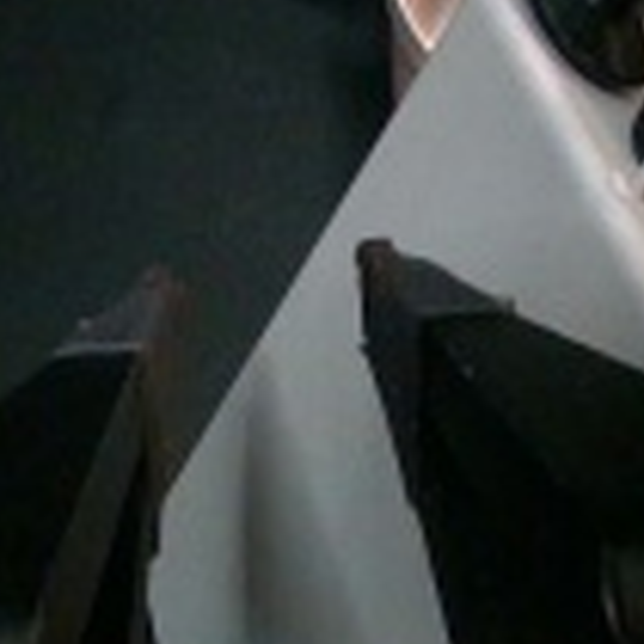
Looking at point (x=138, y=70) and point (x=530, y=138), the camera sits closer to point (x=530, y=138).
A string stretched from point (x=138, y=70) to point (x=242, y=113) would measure 0.04 m.
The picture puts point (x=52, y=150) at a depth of 0.30 m.
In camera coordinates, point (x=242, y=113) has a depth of 0.31 m.
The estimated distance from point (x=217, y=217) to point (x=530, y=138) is 0.17 m.
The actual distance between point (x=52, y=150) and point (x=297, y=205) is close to 0.08 m.
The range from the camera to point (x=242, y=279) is 0.28 m.
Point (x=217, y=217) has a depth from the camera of 0.29 m.
